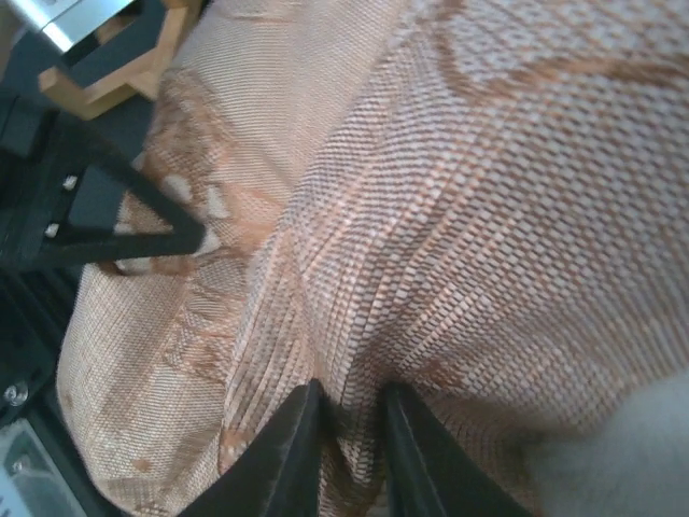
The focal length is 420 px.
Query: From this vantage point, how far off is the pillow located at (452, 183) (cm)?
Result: 7.7 centimetres
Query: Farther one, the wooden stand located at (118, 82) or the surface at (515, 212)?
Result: the wooden stand located at (118, 82)
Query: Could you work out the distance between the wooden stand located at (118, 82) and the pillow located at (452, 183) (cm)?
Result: 39.0 centimetres
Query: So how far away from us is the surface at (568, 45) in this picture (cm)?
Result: 6.9 centimetres
